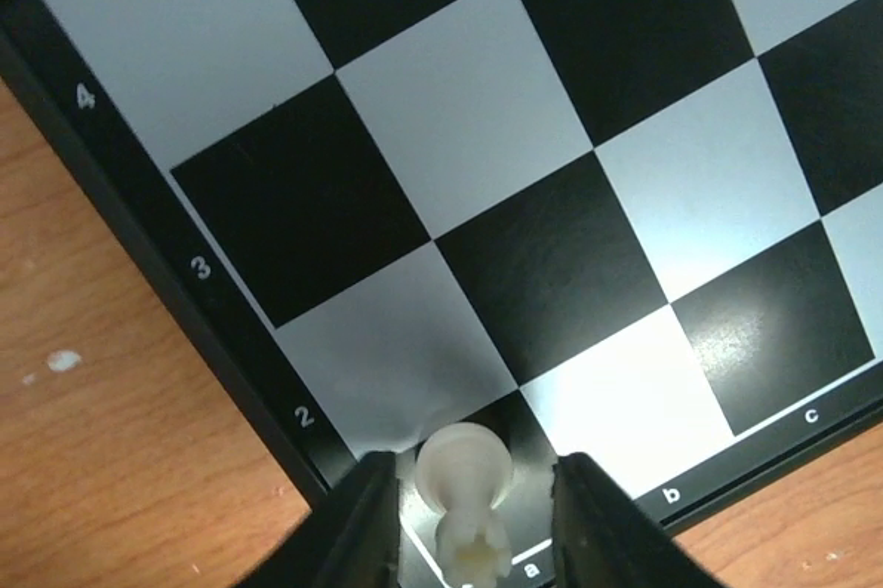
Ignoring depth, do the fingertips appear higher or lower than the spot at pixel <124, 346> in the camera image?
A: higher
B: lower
B: lower
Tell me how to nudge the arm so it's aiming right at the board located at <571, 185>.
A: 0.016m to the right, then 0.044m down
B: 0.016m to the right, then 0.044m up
B: 0.016m to the right, then 0.044m up
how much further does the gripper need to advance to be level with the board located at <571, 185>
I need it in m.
0.026m.
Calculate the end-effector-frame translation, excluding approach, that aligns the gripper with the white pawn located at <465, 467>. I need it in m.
0.002m to the left, then 0.000m up.
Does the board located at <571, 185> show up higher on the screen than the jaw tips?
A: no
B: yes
B: yes
